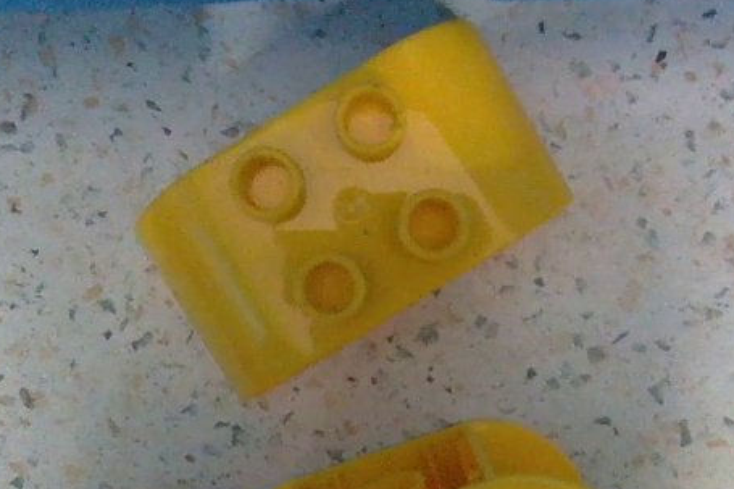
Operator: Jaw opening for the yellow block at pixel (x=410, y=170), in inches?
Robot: My estimate is 1.2 in.
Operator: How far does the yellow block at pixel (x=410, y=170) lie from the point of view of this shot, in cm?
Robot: Depth: 8.5 cm.
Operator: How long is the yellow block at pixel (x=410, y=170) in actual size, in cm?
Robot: Best guess, 5.8 cm.
